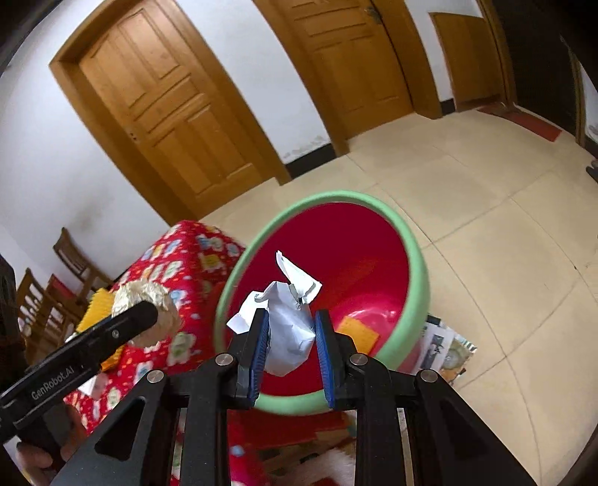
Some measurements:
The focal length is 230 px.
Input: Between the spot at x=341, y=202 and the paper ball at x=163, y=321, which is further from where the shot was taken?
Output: The spot at x=341, y=202, I'd say.
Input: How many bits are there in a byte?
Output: Eight bits
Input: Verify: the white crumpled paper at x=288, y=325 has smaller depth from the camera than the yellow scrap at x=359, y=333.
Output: Yep.
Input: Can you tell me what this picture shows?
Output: A black gripper holds a crumpled white piece of paper over a container in a tiled room with wooden doors.
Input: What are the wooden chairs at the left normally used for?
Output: They are normally used for sitting on.
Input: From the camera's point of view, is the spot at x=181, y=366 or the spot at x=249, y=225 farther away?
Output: The farther one is the spot at x=249, y=225.
